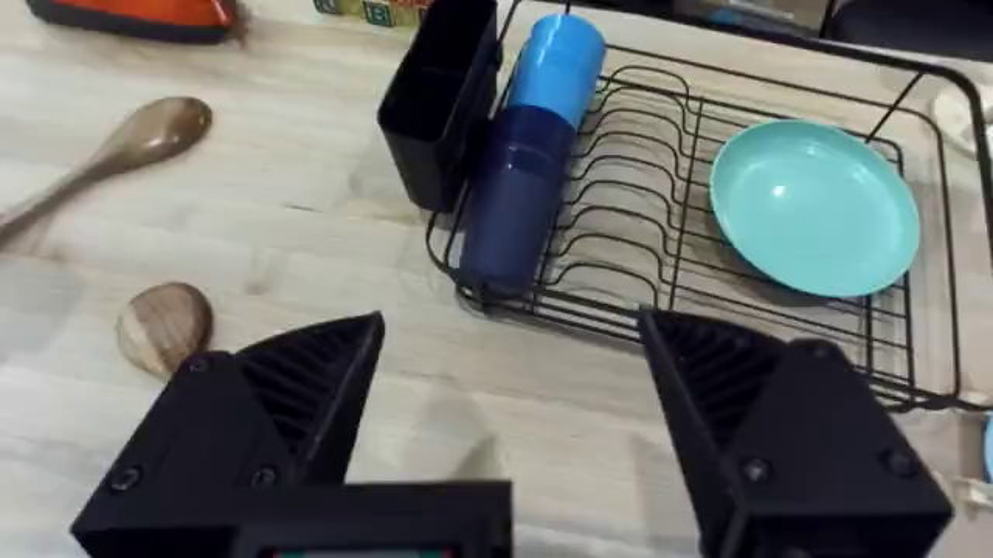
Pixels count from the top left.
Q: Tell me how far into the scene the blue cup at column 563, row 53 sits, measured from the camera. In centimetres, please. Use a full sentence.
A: Measured from the camera, the blue cup at column 563, row 53 is 48.2 centimetres away.
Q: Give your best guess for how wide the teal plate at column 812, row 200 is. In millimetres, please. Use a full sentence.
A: Side to side, the width of the teal plate at column 812, row 200 is about 177 millimetres.
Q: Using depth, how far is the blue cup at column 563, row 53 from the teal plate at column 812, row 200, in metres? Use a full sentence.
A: The teal plate at column 812, row 200 lies at a distance from the blue cup at column 563, row 53 of about 0.257 metres.
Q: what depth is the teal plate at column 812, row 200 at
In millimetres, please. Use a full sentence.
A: The z-distance from the camera to the teal plate at column 812, row 200 is 508 millimetres.
